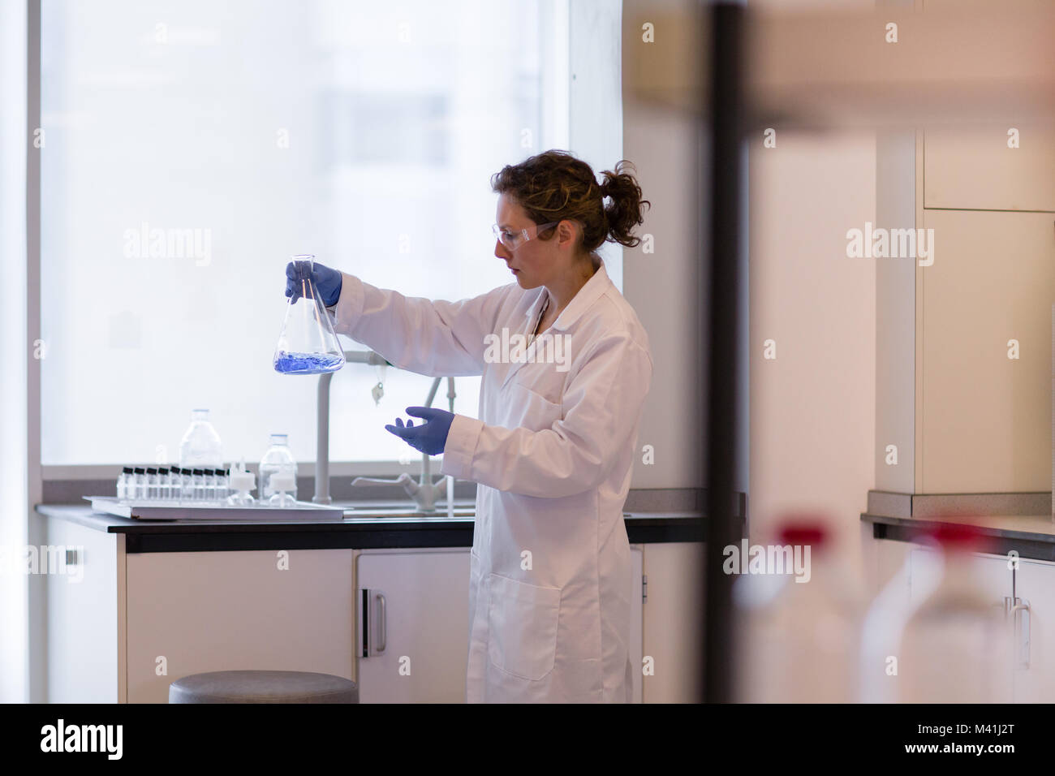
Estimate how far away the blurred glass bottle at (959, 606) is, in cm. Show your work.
Edge pixels: (955, 521), (954, 703)
True size ≈ 28.2 cm
Size in pixels = √((955 − 954)² + (703 − 521)²) = 182 px
Focal length ≈ 1070 px
Depth = focal length × true size / size in pixels = 1070 × 28.2 / 182 = 165.8 cm
